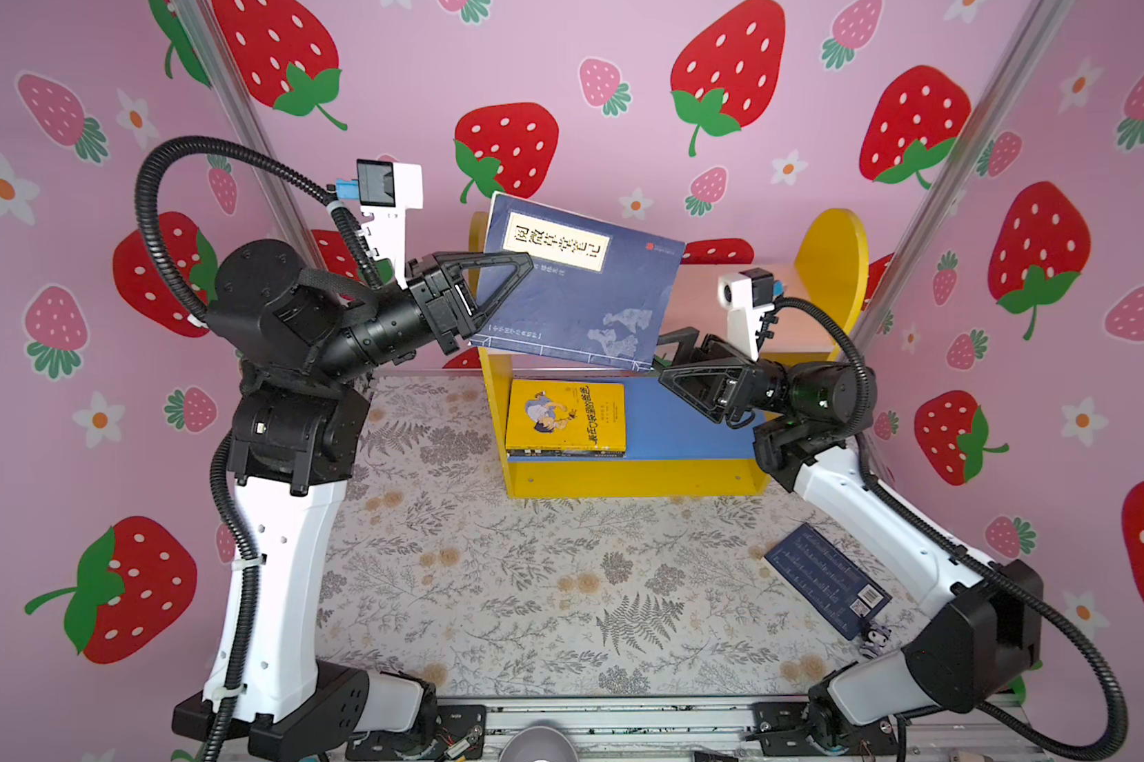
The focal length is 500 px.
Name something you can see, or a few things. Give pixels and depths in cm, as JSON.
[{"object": "yellow cartoon cover book", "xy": [546, 419], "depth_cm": 90.8}]
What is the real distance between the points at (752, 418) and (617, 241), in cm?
29.9
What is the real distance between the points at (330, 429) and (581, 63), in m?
0.73
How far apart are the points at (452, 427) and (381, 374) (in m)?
0.28
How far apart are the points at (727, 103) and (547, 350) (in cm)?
64.2
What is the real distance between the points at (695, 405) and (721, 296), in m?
0.12
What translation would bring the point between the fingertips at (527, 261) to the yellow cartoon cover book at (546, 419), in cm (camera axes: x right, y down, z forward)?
-1.1, 13.7, 46.8
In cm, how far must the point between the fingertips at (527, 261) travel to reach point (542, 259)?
1.3
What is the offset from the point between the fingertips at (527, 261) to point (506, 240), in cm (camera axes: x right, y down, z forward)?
-1.6, -1.3, -1.6
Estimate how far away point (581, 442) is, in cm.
88.4
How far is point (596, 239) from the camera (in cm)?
44.7
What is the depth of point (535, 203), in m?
0.42
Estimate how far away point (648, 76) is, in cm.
80.3
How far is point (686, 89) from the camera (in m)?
0.82
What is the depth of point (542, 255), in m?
0.44
